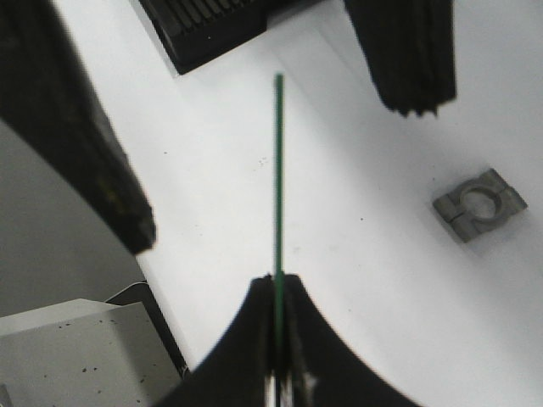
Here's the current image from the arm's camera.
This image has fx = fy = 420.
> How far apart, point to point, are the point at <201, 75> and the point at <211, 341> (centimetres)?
23.6 centimetres
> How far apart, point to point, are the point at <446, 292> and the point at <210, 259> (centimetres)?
17.5 centimetres
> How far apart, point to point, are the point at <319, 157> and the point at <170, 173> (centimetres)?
12.7 centimetres
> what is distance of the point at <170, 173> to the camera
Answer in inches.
14.1 inches
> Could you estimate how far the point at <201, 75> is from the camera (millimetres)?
391 millimetres
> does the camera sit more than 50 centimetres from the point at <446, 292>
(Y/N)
N
